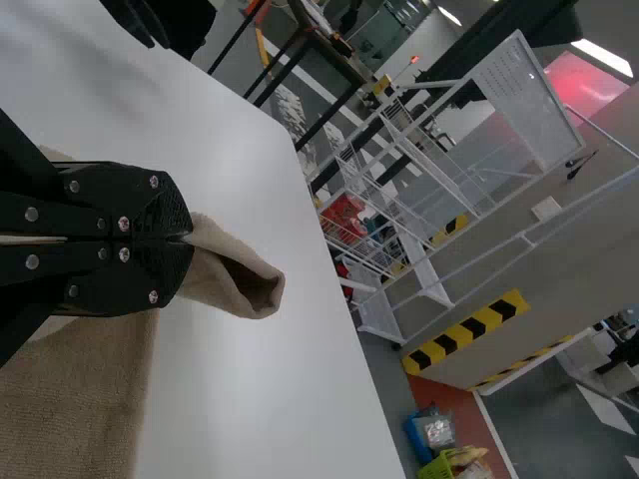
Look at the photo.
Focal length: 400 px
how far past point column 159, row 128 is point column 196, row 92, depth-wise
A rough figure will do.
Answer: 17 centimeters.
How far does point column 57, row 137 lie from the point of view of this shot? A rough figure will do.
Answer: 46 centimeters.
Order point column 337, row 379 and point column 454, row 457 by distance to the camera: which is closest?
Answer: Point column 337, row 379.
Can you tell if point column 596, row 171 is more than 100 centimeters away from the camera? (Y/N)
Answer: Y.
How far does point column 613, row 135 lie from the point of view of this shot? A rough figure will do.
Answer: 201 centimeters.
